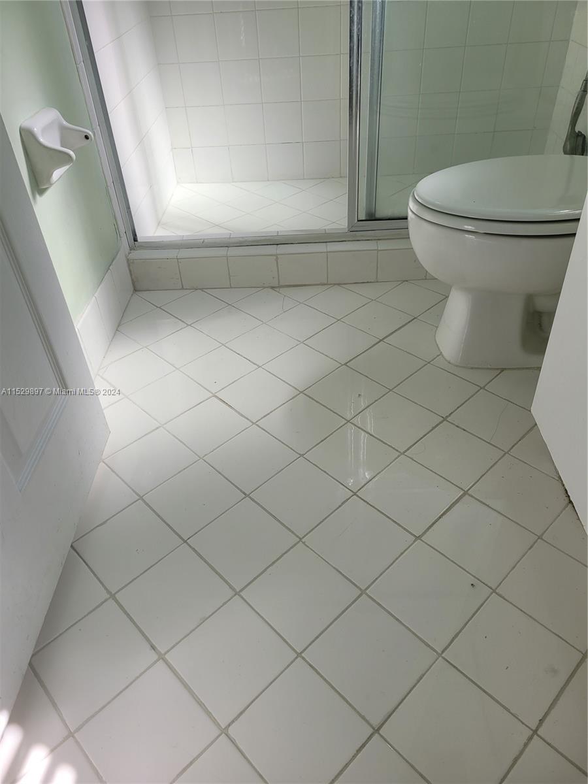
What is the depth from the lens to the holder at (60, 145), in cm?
126.7
